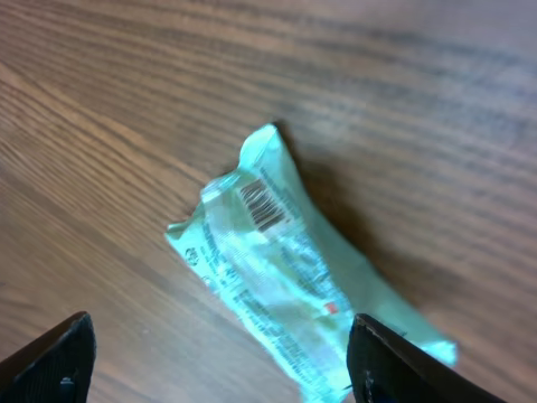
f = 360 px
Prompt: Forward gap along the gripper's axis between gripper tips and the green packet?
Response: about 58 millimeters

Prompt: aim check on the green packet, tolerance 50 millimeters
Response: yes

